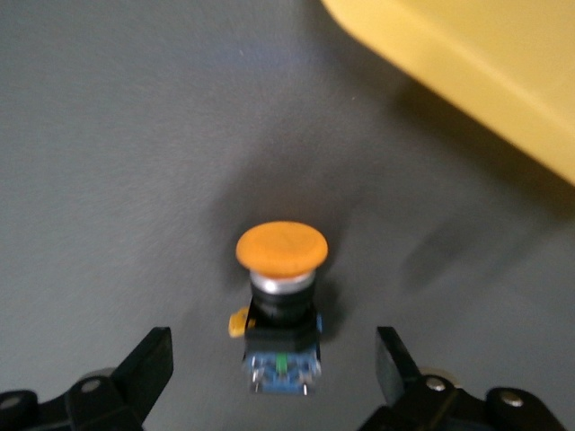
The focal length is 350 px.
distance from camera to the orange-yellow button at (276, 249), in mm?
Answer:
144mm
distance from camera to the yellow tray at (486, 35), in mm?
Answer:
136mm
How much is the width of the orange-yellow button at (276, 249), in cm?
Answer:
3.9cm
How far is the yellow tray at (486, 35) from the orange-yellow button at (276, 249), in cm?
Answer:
11.9cm
